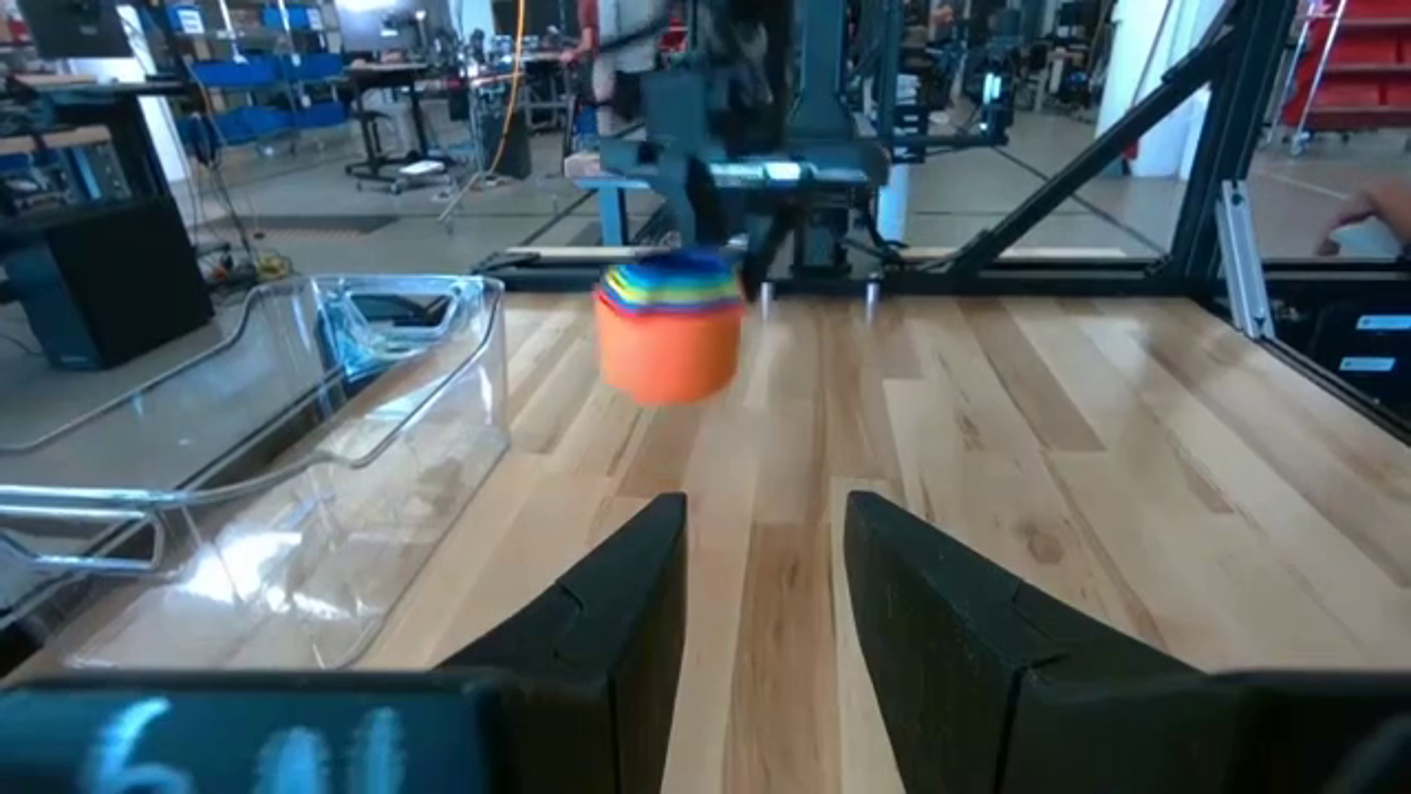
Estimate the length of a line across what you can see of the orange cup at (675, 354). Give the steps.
Real span ≈ 7.8 cm
Edge pixels: (600, 347), (738, 360)
Apparent span = √((738 − 600)² + (360 − 347)²) = 139 px
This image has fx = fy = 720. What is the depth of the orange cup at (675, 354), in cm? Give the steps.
Distance = focal length × real span ÷ apparent span = 720 × 7.8 ÷ 139 = 40.4 cm
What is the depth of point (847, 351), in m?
0.608
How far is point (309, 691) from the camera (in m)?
0.035
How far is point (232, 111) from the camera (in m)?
3.900
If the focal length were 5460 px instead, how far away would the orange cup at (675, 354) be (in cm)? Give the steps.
Distance = focal length × real span ÷ apparent span = 5460 × 7.8 ÷ 139 = 306.4 cm
